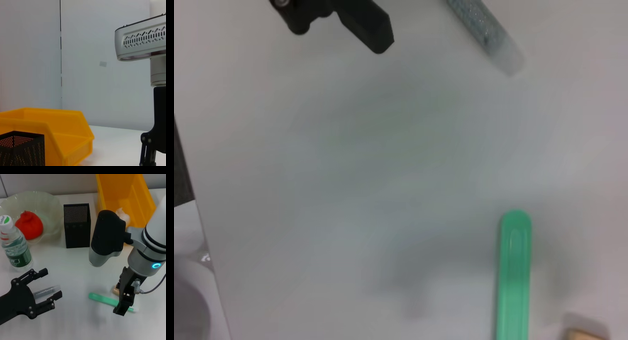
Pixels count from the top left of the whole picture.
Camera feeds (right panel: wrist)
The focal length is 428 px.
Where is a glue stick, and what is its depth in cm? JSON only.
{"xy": [484, 33], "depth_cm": 23.9}
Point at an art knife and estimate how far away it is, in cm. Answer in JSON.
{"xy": [513, 276], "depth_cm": 22.2}
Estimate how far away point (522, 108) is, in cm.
23.8
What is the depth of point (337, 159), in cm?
24.3
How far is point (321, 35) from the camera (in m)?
0.256
